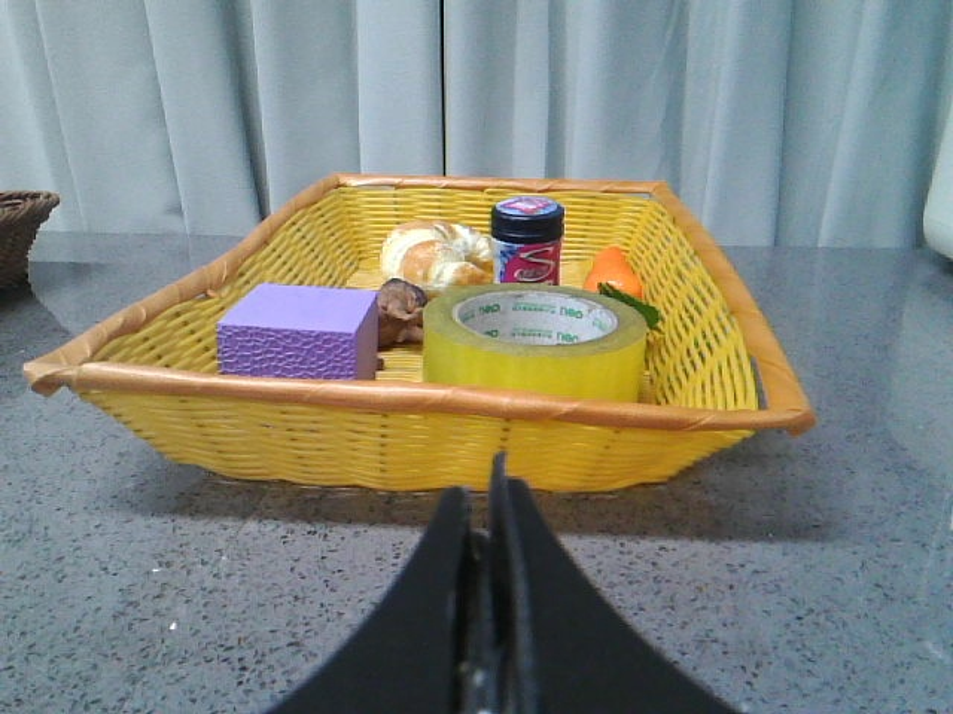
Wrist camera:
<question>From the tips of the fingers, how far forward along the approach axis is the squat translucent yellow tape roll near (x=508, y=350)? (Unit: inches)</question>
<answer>7.9 inches</answer>
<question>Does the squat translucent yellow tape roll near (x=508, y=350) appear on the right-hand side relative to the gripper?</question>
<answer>yes</answer>
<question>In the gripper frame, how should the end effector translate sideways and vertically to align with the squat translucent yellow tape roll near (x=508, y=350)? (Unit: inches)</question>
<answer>0.5 inches right, 1.8 inches down</answer>
